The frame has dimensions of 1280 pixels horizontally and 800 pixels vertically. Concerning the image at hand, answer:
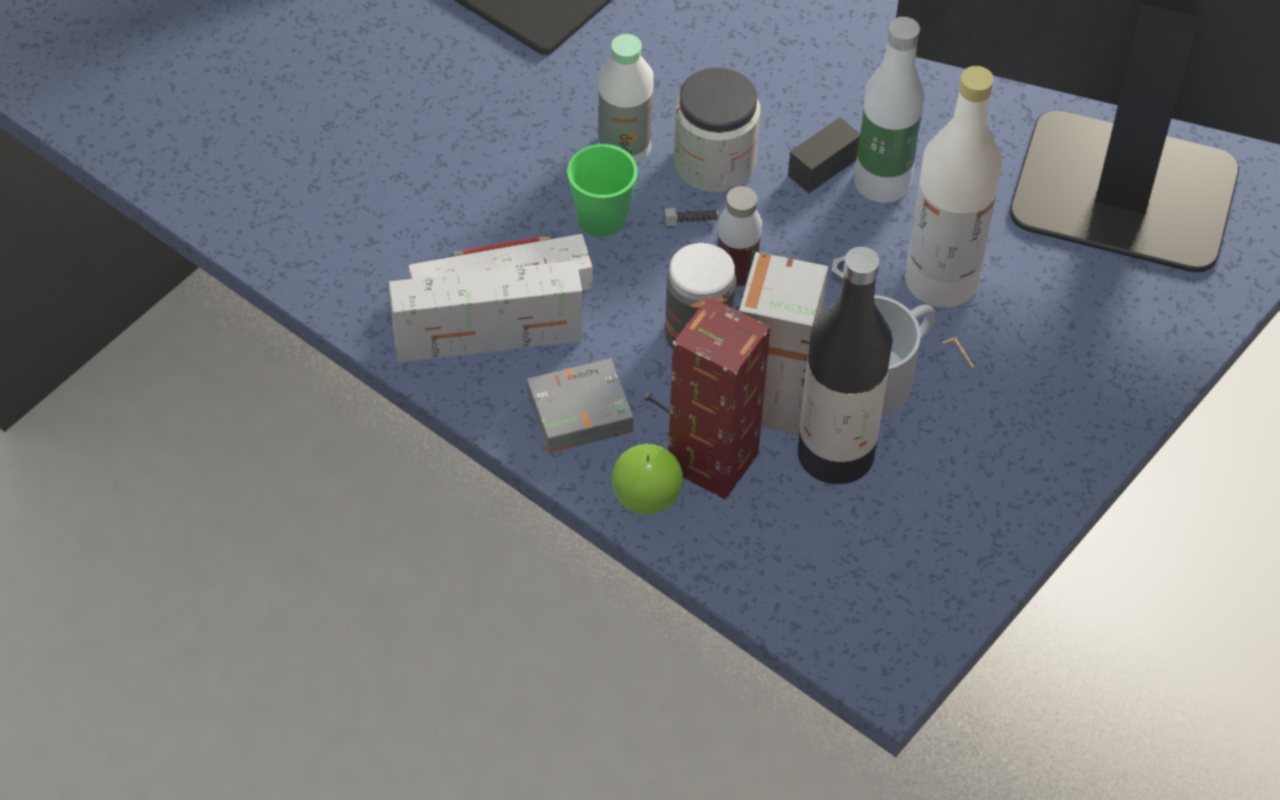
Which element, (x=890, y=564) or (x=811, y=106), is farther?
(x=811, y=106)

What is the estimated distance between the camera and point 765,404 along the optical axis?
8.548ft

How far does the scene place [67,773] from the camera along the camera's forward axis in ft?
10.585

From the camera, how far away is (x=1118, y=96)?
8.882 ft

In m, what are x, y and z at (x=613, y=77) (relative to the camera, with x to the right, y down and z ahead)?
(-0.027, -0.329, 2.738)

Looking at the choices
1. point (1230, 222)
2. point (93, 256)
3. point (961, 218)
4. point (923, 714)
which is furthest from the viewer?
point (93, 256)

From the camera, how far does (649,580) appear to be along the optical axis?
8.390 feet

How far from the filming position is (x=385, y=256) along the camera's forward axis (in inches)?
108.45

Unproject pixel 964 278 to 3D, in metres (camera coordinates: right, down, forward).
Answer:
(0.326, -0.122, 2.696)

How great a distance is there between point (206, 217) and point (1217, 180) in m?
1.058

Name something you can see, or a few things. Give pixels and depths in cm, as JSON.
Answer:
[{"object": "jar", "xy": [716, 129], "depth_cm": 273.1}, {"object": "bottle", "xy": [891, 118], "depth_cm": 270.2}]

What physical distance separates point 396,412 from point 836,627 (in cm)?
117.2

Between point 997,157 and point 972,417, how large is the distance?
0.260 metres

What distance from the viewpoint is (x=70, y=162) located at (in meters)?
2.822

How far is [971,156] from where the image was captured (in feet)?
8.400

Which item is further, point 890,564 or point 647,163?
point 647,163

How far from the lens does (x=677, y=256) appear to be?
103.13 inches

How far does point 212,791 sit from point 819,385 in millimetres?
1107
